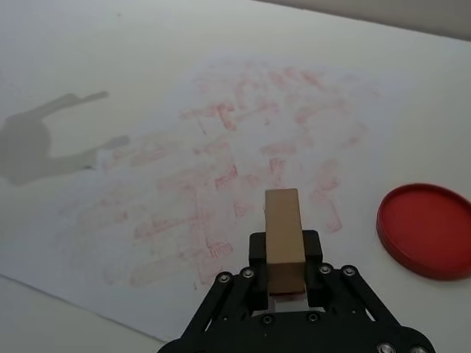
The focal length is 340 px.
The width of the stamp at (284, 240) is 18 mm.
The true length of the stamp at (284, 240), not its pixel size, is 51 mm.
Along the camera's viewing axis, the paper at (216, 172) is 240 mm out.
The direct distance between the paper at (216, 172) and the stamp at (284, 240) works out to 99 mm.
